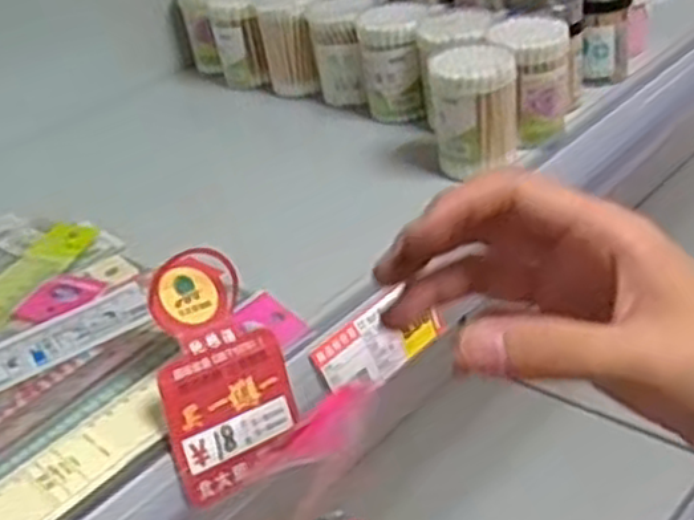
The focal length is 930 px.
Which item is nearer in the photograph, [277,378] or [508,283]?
[508,283]

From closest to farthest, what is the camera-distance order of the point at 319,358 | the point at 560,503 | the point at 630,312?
the point at 630,312 < the point at 319,358 < the point at 560,503

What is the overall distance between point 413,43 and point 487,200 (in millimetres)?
351

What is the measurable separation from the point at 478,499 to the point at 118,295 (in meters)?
0.70

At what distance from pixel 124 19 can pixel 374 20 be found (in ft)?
1.08

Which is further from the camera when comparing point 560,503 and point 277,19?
point 560,503

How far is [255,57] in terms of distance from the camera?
2.540ft

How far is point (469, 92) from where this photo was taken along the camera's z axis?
562 mm

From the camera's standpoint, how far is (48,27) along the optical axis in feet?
2.93

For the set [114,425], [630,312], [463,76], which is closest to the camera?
[630,312]

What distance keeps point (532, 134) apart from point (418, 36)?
10.6cm

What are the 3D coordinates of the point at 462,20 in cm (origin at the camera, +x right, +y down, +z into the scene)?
(8.0, -16.5, 64.7)

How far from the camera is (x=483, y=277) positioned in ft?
1.21

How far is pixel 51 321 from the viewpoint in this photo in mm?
499

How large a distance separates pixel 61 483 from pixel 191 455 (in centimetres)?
5.8

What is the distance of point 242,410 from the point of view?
1.452 feet

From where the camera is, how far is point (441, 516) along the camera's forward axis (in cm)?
109.8

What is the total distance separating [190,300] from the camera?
44.1 centimetres

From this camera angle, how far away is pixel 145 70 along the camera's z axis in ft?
2.96

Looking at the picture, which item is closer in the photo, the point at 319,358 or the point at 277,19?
the point at 319,358

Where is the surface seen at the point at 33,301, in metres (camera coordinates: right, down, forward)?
(-0.173, 0.023, 0.519)

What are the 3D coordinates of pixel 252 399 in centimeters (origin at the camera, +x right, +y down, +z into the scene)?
(-4.5, 6.7, 44.6)

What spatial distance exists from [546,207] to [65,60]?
2.251 ft
